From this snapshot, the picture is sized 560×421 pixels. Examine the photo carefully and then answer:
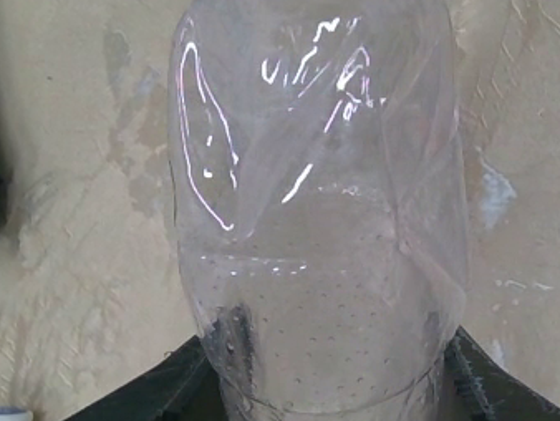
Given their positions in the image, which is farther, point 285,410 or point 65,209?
point 65,209

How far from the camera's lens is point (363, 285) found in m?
0.089

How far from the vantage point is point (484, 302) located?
254mm

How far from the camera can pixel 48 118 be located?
1.075 ft

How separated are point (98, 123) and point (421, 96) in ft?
0.829

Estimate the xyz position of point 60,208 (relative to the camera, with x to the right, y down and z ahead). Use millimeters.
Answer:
(-101, -1, 319)

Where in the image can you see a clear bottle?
(322, 198)

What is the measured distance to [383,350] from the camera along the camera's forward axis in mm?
93

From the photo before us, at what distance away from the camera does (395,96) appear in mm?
87

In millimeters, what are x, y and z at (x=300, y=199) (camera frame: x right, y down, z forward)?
(3, -1, 87)

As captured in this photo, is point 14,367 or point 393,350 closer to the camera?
point 393,350

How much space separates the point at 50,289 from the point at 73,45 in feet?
0.385

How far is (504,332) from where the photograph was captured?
0.250m

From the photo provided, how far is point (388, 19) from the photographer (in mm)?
86

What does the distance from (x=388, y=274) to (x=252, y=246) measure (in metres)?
0.019

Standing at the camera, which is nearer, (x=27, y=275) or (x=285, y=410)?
(x=285, y=410)

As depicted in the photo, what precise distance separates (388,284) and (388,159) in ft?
0.058

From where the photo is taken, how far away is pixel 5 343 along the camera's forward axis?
1.044 feet
